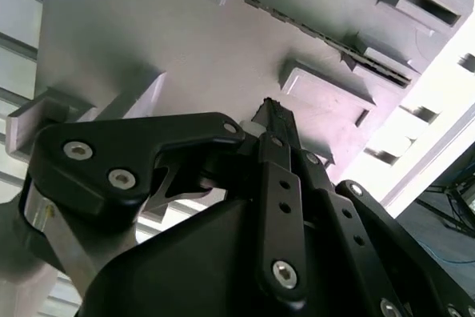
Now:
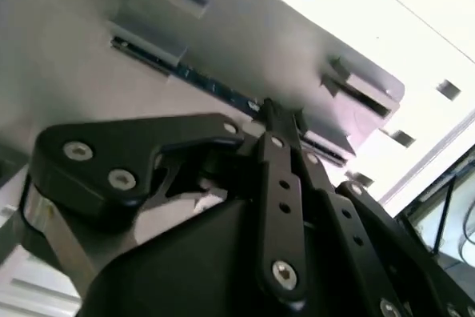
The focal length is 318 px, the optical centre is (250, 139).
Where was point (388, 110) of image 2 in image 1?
[457, 17]
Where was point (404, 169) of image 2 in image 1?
[470, 99]
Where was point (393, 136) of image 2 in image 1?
[460, 61]
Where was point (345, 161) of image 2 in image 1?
[407, 81]
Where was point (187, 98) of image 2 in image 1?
[238, 29]
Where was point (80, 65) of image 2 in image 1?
[133, 2]
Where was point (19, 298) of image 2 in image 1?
hidden
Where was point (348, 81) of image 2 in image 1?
out of view
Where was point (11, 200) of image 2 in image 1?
hidden
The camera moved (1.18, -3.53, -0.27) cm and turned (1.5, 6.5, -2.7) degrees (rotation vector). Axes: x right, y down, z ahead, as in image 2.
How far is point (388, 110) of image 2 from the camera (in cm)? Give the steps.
In image 1: (457, 17)
Lens distortion: small
With the camera's turn undone = (457, 17) rotated by (-1.5, -6.5, 2.7) degrees = (412, 42)
Disparity in y = 42 - 110 = -68 px
Pixels from centre = 42 - 139 = -97 px
Depth = (focal length * move down - pixels from centre * move ahead) / disparity = (318 * (-3.53) - (-97) * (-0.27)) / (-68) = (-1122.54 - 26.19) / (-68) = -1148.73 / (-68) = 16.9 cm
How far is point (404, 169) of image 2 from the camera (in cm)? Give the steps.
In image 1: (470, 99)
Lens distortion: small
With the camera's turn undone = (470, 99) rotated by (-1.5, -6.5, 2.7) degrees = (421, 119)
Disparity in y = 119 - 169 = -50 px
Pixels from centre = 119 - 139 = -20 px
Depth = (focal length * move down - pixels from centre * move ahead) / disparity = (318 * (-3.53) - (-20) * (-0.27)) / (-50) = (-1122.54 - 5.4) / (-50) = -1127.94 / (-50) = 22.6 cm
